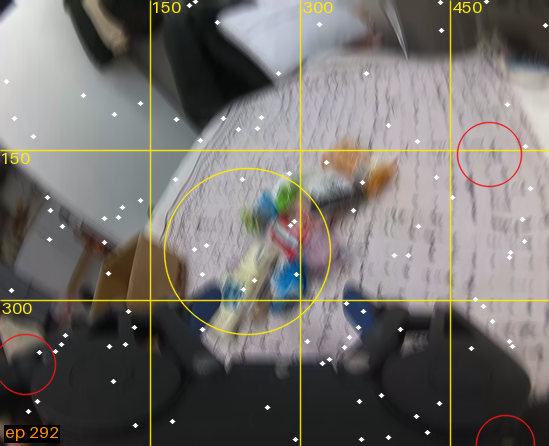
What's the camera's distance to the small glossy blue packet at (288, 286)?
~23.6 cm.
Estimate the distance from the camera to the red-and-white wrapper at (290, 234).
~28.0 cm.
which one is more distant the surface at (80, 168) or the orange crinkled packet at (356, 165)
The surface at (80, 168).
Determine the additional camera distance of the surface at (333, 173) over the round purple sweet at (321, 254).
~6.7 cm.
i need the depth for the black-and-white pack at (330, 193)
~25.6 cm.
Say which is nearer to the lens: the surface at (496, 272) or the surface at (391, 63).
The surface at (496, 272).
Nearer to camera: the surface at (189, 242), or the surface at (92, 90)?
The surface at (189, 242).
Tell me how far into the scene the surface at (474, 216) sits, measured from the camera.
~19.2 cm.
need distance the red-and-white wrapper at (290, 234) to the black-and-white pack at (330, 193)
~6.3 cm.
